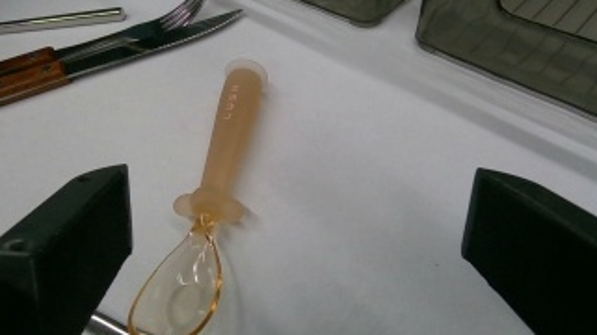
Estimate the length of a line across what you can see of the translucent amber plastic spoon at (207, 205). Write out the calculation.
Actual span ≈ 2.5 cm
Edge pixels: (182, 195), (239, 218)
Apparent span = sqrt((239 - 182)^2 + (218 - 195)^2) = 61 px
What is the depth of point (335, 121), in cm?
18.3
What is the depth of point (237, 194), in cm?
16.6
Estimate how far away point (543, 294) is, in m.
0.069
